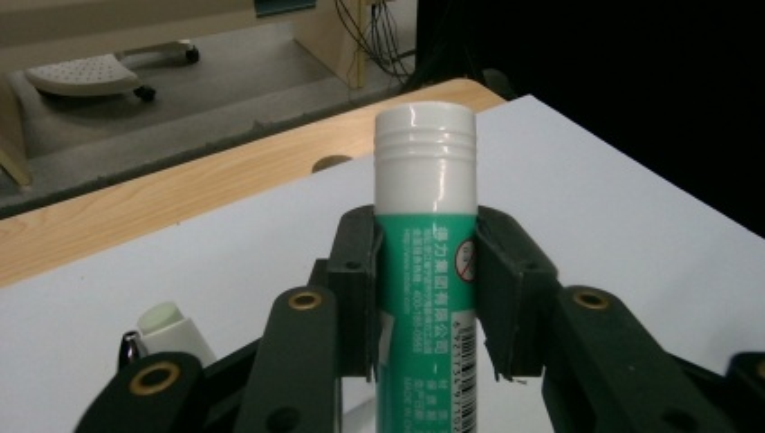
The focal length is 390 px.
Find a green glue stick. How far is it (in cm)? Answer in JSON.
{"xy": [426, 202], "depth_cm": 7.8}
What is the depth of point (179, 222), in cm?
30.1
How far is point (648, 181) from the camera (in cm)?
37.0
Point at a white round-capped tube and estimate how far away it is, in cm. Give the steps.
Position in the image: (423, 130)
Edge pixels: (426, 101), (426, 211)
Apparent size = 211 - 101 = 110 px
Physical size ~ 2.3 cm
Distance = focal length * physical size / apparent size = 390 * 2.3 / 110 = 8.2 cm
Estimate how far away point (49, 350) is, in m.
0.229
